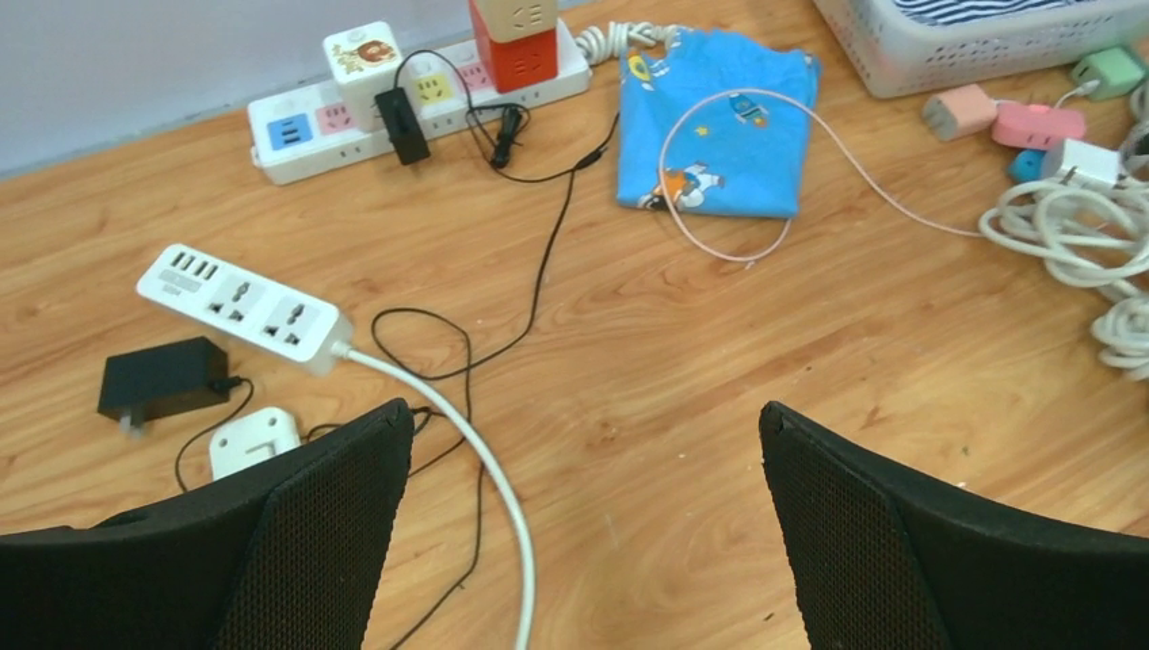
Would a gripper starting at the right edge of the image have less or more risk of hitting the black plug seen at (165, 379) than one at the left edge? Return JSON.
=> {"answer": "less"}
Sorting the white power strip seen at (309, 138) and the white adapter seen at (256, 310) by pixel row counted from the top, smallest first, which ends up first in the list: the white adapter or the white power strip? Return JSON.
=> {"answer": "the white power strip"}
